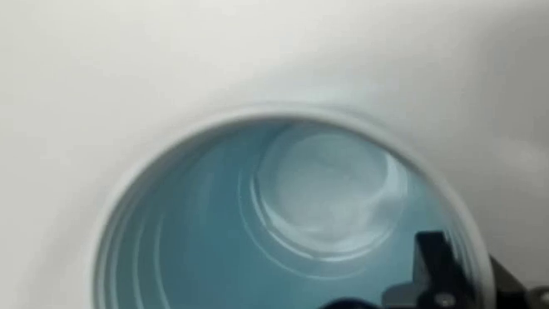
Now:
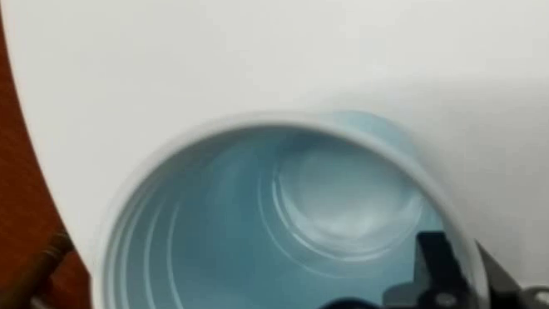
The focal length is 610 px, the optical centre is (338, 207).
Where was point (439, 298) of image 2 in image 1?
on the gripper
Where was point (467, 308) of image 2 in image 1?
on the gripper
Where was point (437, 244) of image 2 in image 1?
on the gripper
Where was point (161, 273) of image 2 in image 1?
moved
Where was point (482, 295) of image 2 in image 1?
on the gripper
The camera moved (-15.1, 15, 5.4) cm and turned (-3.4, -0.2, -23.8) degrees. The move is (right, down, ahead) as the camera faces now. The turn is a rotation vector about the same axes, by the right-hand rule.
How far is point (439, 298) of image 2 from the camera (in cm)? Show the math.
Same point in image 1: it moves with the camera, so can't triangulate
Estimated depth ≈ 12.9 cm
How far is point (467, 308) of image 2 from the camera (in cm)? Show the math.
Same point in image 1: it moves with the camera, so can't triangulate
Estimated depth ≈ 12.3 cm
